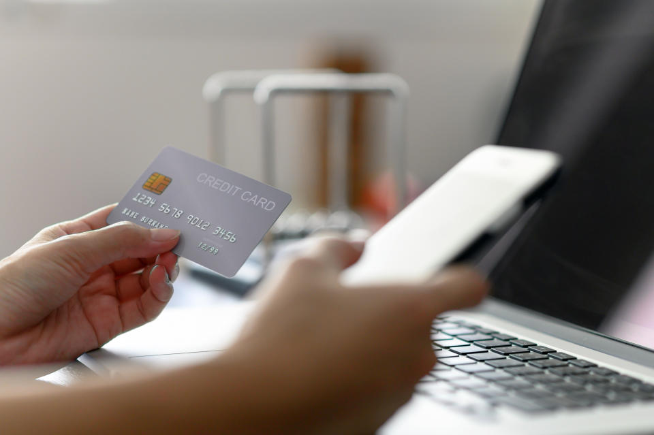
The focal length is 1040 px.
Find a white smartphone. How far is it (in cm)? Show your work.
Position in the image: (456, 214)
Edge pixels: (349, 284), (554, 153)
Size in the image = sqrt((554 - 349)^2 + (284 - 153)^2) = 243 px
True size: about 11.1 cm
Depth = focal length * true size / size in the image = 1040 * 11.1 / 243 = 47.5 cm
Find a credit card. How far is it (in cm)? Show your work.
Position in the image: (202, 209)
Edge pixels: (130, 188), (269, 228)
Size in the image = sqrt((269 - 130)^2 + (228 - 188)^2) = 145 px
True size: about 7.4 cm
Depth = focal length * true size / size in the image = 1040 * 7.4 / 145 = 53.1 cm
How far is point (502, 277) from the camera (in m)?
0.592
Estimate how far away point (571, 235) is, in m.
0.548
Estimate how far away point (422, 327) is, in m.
0.402
